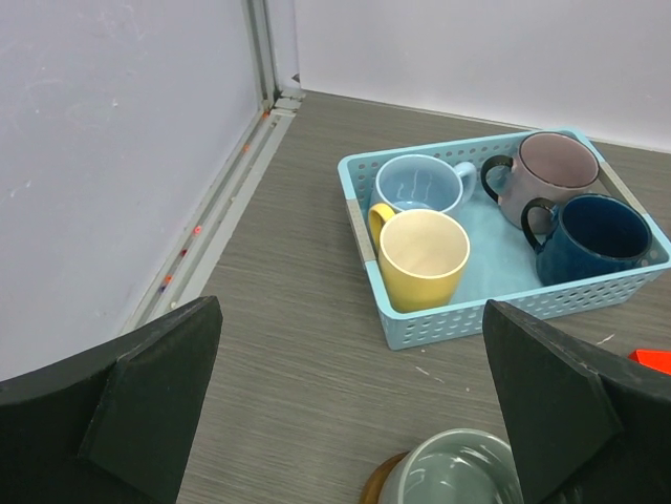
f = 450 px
<question>From the camera's point of view, is the spot at (482,366) or the spot at (583,23) farther away?</question>
<answer>the spot at (583,23)</answer>
<question>From the camera's point of view, is the spot at (124,205) or the spot at (391,330) farther away?</question>
<answer>the spot at (124,205)</answer>
<question>From the camera's point of view, is the spot at (355,305) or the spot at (43,242) farther away?</question>
<answer>the spot at (355,305)</answer>
<question>Camera-to-spot at (632,67) range? Round it.</question>
<answer>about 57 cm</answer>
